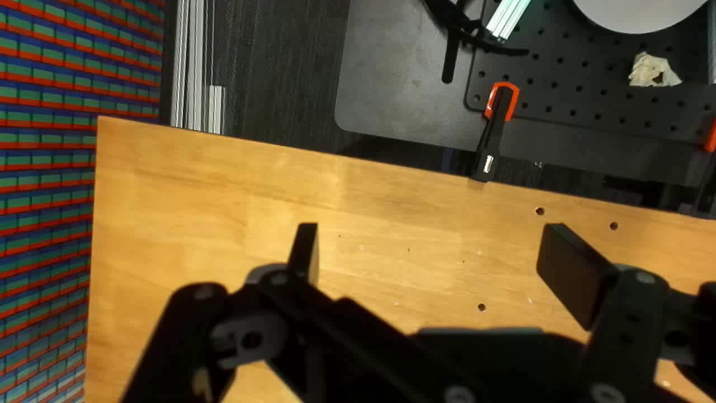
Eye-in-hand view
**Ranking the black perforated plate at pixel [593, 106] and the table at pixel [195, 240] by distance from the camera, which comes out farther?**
the table

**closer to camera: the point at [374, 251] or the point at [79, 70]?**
the point at [374, 251]

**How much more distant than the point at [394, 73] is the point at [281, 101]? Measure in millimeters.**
687 millimetres

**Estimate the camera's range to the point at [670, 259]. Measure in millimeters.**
448 millimetres

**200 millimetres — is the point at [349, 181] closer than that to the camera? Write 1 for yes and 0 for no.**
0

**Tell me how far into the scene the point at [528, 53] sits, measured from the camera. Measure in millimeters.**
446 millimetres

